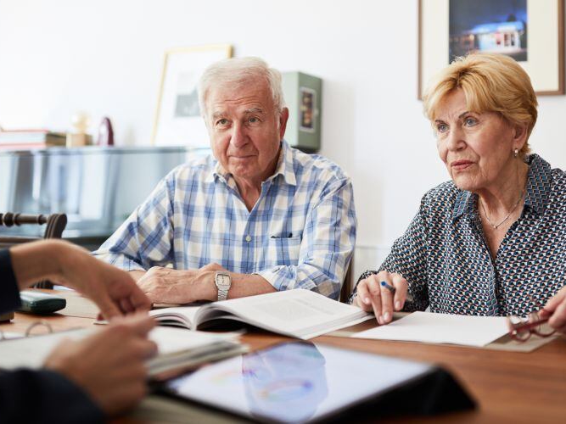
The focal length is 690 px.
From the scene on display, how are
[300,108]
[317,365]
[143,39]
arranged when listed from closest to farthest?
[317,365] < [300,108] < [143,39]

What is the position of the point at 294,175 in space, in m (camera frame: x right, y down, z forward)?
(0.03, -0.10, 1.93)

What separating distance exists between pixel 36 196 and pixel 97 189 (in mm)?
434

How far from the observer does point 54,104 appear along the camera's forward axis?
4194 millimetres

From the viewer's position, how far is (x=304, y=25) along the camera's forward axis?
3.36 m

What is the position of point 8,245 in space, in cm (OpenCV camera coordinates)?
(-77, 9, 203)

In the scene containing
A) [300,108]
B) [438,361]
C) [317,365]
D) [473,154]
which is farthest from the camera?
[300,108]

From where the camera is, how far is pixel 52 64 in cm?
423

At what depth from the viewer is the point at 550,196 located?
4.89 ft

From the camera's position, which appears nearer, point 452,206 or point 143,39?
point 452,206

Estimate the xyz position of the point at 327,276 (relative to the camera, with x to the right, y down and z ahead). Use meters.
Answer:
(0.11, 0.16, 1.70)

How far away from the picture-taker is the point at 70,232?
3.57 meters

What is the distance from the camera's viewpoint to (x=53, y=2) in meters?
4.23

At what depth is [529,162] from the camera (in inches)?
63.4

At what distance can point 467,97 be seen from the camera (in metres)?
1.53

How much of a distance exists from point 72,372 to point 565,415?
46 centimetres

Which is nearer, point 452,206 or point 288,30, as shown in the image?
point 452,206

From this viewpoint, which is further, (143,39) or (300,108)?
(143,39)

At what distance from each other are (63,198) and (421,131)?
1871 mm

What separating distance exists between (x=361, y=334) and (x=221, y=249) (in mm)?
898

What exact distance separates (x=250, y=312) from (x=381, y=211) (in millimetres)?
2033

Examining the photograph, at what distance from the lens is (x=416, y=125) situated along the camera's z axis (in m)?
3.06

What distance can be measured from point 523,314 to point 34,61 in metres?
3.70
